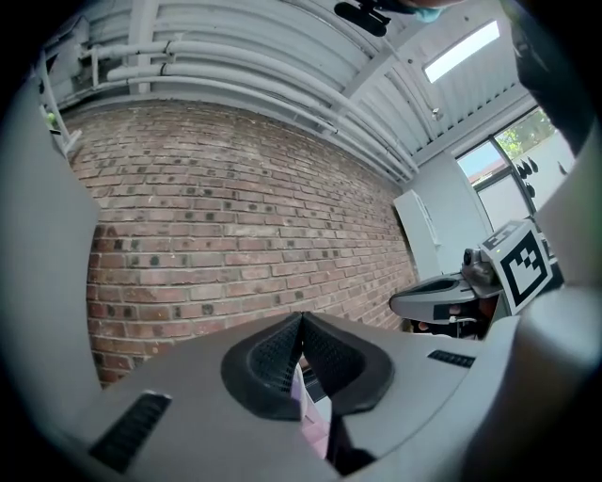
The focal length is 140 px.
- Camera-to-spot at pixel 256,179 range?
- 69.2 cm.
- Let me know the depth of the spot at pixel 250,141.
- 77.2 cm.
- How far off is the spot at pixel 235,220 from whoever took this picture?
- 56.5 cm.
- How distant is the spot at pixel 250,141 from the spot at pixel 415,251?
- 182.9 cm.
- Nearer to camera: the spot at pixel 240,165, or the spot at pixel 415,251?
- The spot at pixel 240,165.
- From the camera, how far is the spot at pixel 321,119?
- 108.1 cm.
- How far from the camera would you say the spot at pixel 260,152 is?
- 77.8 cm.
